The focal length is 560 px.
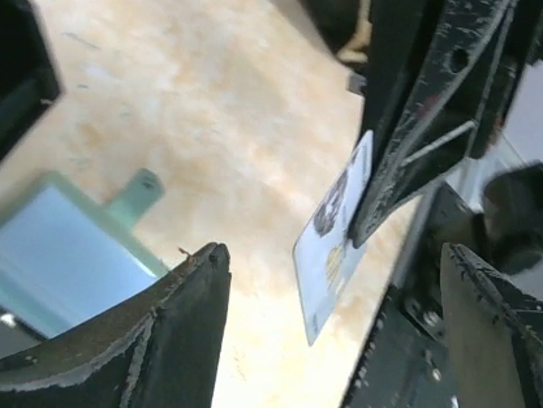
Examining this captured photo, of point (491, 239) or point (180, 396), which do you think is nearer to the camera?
point (180, 396)

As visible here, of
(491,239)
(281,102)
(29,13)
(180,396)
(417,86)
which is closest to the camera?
(180,396)

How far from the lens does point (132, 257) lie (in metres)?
0.386

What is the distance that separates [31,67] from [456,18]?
0.833 feet

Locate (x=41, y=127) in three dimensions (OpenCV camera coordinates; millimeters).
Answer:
(-149, -50, 381)

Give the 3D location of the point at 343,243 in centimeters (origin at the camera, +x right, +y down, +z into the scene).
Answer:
(2.8, 1.5, 21.7)

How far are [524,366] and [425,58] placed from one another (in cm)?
15.6

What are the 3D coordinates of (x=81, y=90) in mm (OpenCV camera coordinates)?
(-133, -80, 409)

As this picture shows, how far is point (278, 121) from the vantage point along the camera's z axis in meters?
0.526

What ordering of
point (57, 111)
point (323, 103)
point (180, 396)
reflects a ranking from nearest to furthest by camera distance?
point (180, 396)
point (57, 111)
point (323, 103)

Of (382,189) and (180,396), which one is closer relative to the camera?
(180,396)

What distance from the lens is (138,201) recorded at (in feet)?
1.327

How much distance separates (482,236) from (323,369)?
8.13 inches

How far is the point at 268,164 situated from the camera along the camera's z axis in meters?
0.498

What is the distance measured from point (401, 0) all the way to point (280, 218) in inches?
11.46

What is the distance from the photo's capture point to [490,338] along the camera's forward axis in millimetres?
99

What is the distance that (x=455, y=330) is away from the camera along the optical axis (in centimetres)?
12.9

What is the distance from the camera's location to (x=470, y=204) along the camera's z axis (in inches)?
26.92

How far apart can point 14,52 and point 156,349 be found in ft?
0.981

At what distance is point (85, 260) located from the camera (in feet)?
1.201

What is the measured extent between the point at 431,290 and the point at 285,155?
19.8 cm

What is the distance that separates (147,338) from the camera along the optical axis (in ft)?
0.295

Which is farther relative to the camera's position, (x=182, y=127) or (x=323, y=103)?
(x=323, y=103)
